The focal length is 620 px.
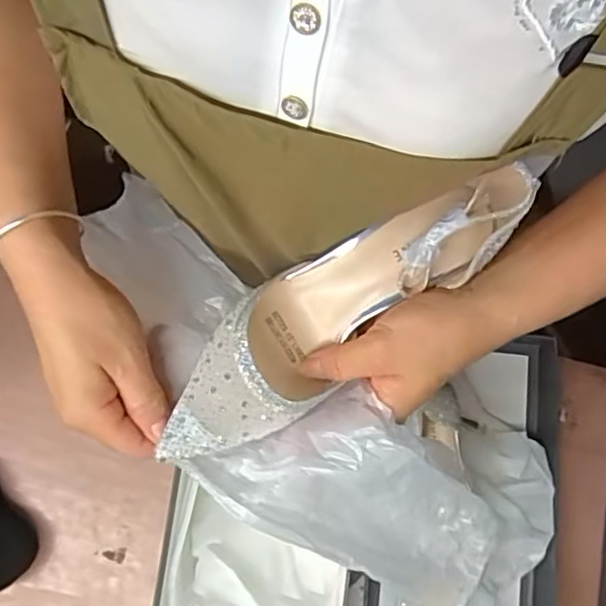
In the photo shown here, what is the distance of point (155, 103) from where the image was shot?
278 millimetres

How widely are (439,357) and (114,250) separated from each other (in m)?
0.251

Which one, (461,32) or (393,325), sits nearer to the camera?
(461,32)

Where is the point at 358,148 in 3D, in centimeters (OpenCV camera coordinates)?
(2.5, -6.9, 27.8)

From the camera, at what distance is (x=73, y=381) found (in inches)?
13.05

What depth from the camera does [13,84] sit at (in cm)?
35.8

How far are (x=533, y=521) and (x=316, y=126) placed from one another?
0.450 m

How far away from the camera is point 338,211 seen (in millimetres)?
328

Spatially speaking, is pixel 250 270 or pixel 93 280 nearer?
pixel 93 280

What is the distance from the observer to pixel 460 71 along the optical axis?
9.40 inches

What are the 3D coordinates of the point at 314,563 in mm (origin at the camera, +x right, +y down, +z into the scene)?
(10, 238, 569)

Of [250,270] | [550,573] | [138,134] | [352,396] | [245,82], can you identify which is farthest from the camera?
[550,573]

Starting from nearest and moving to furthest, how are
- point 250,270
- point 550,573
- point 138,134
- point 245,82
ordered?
1. point 245,82
2. point 138,134
3. point 250,270
4. point 550,573

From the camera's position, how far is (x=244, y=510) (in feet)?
1.092

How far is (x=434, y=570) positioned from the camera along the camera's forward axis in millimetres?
419

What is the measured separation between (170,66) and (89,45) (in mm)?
35

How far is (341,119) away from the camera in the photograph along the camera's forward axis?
0.872 ft

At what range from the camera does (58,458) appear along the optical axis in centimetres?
60.0

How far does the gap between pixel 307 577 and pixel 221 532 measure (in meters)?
0.087

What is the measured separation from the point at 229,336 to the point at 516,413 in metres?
0.381

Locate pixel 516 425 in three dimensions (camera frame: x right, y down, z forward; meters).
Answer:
(0.211, 0.122, 0.617)

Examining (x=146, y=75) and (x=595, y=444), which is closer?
(x=146, y=75)

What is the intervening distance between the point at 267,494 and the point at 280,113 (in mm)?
199
